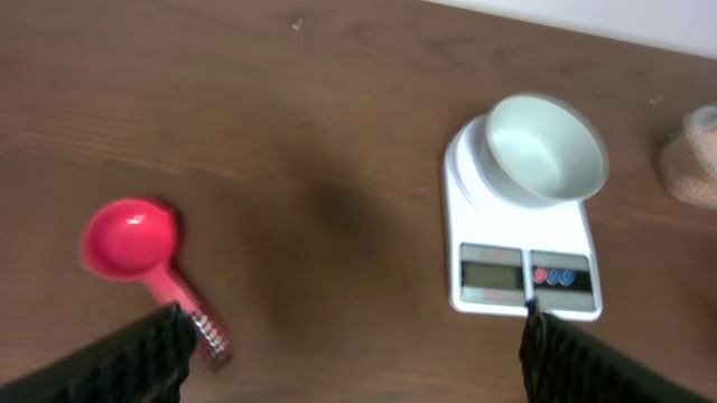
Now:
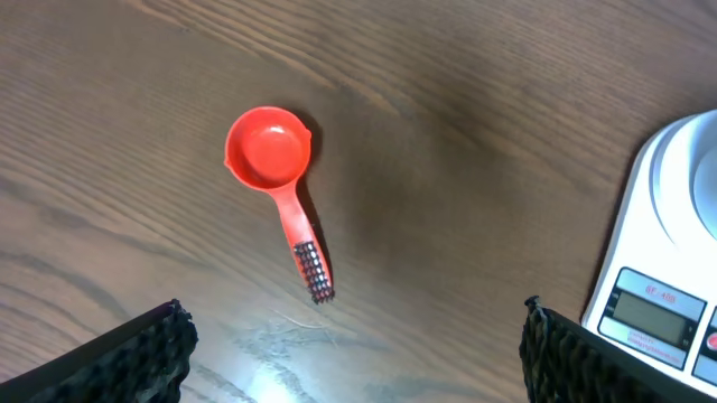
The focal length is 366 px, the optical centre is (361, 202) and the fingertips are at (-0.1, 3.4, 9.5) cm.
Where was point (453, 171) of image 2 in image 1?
[311, 214]
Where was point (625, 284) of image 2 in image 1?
[467, 257]
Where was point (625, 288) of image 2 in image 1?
[467, 259]
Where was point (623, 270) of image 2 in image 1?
[462, 246]
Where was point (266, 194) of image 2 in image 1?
[135, 282]
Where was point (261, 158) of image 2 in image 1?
[124, 249]
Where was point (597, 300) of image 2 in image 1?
[453, 277]
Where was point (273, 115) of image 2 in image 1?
[129, 208]
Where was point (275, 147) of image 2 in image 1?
[137, 235]
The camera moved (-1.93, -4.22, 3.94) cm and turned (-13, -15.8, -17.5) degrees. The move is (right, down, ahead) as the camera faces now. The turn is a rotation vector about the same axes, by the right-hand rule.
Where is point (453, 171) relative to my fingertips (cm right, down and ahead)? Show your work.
Same point in image 1: (311, 214)
Lens distortion: small
Without the rotation = (311, 214) rotated by (13, 15.8, 17.5) degrees = (423, 130)
Parallax in y = 130 - 171 = -41 px
Pixels from centre = 130 - 202 = -72 px
Depth = (focal length × move down - pixels from centre × move ahead) / parallax = (366 × (-4.22) - (-72) × 3.94) / (-41) = (-1544.52 - (-283.68)) / (-41) = -1260.84 / (-41) = 30.8 cm
Right of the camera = (x - centre x) × depth / focal length = (453 - 361) × 30.8 / 366 = 7.7 cm
Down from the camera = (y - centre y) × depth / focal length = (171 - 202) × 30.8 / 366 = -2.6 cm
Offset = (right, down, depth) - fingertips = (7.7, -2.6, 30.8) - (-0.1, 3.4, 9.5) = (7.8, -6.0, 21.3) cm
Is that point where the fingertips would close? no
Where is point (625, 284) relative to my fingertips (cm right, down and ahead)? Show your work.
Same point in image 1: (467, 257)
Lens distortion: small
Without the rotation = (467, 257) rotated by (13, 15.8, 17.5) degrees = (573, 225)
Parallax in y = 225 - 284 = -59 px
Pixels from centre = 225 - 202 = 23 px
Depth = (focal length × move down - pixels from centre × move ahead) / parallax = (366 × (-4.22) - 23 × 3.94) / (-59) = (-1544.52 - 90.62) / (-59) = -1635.14 / (-59) = 27.7 cm
Right of the camera ≈ 20.3 cm
Down from the camera ≈ 6.3 cm
Offset = (right, down, depth) - fingertips = (20.3, 6.3, 27.7) - (-0.1, 3.4, 9.5) = (20.4, 2.9, 18.2) cm
Is that point where the fingertips would close? no
